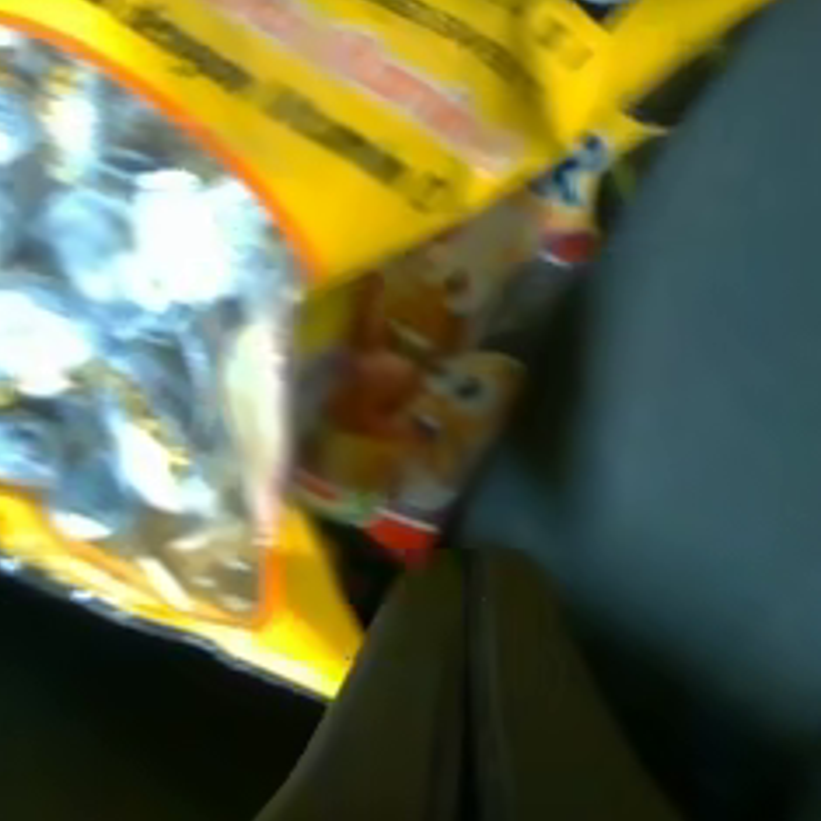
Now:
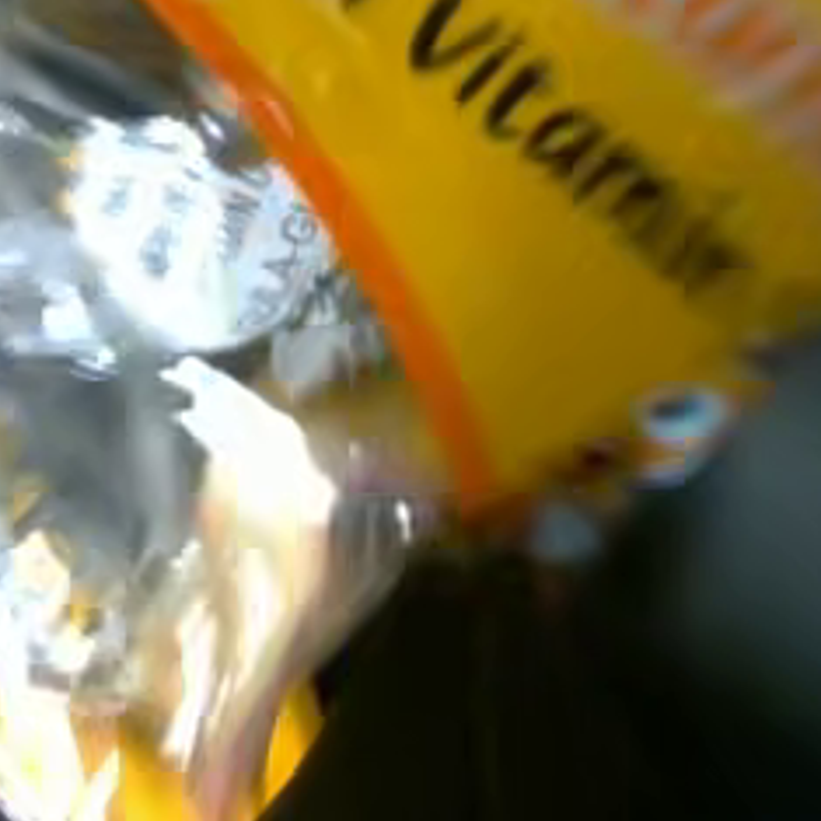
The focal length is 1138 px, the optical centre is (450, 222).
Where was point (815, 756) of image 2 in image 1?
[623, 666]
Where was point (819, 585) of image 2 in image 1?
[595, 528]
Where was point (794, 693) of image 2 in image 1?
[598, 615]
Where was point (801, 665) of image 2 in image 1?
[598, 592]
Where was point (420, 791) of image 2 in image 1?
on the gripper
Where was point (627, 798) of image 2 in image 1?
on the gripper
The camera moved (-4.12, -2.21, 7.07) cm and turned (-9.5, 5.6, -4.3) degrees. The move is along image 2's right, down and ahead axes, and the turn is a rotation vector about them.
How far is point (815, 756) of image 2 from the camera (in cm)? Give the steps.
Match in image 1: (623, 666)
Lens distortion: small
Without the rotation = (623, 666) rotated by (9.5, -5.6, 4.3) degrees = (480, 464)
Disparity in x = 480 − 815 = -335 px
Pixels from centre = 480 − 450 = 30 px
Depth = (focal length × move right − pixels from centre × move ahead) / disparity = (1138 × (-4.12) − 30 × 7.07) / (-335) = (-4688.56 − 212.1) / (-335) = -4900.66 / (-335) = 14.6 cm
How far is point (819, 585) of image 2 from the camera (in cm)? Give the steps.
Match in image 1: (595, 528)
Lens distortion: small
Without the rotation = (595, 528) rotated by (9.5, -5.6, 4.3) degrees = (465, 337)
Disparity in x = 465 − 819 = -354 px
Pixels from centre = 465 − 450 = 15 px
Depth = (focal length × move right − pixels from centre × move ahead) / disparity = (1138 × (-4.12) − 15 × 7.07) / (-354) = (-4688.56 − 106.05) / (-354) = -4794.61 / (-354) = 13.5 cm
